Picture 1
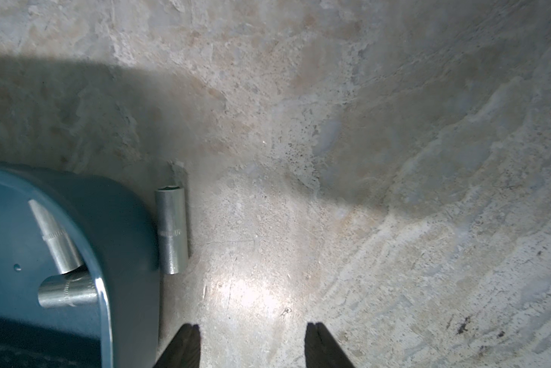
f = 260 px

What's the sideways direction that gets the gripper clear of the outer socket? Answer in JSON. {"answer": "right"}
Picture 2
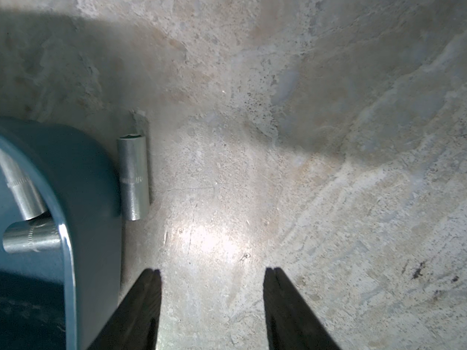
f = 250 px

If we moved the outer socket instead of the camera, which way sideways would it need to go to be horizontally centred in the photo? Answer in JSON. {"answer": "right"}
